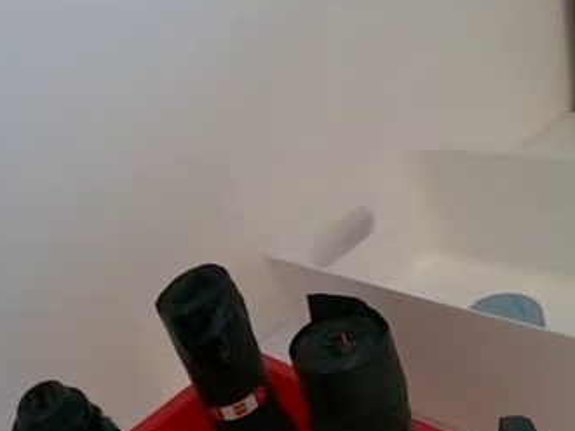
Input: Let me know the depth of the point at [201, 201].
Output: Close to 55.0 centimetres.
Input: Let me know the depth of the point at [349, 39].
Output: Close to 62.5 centimetres.
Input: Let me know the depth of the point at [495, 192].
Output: Close to 56.0 centimetres.
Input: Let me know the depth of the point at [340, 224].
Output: Close to 58.1 centimetres.
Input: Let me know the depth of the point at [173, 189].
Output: Close to 53.4 centimetres.
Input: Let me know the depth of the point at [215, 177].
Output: Close to 55.5 centimetres.
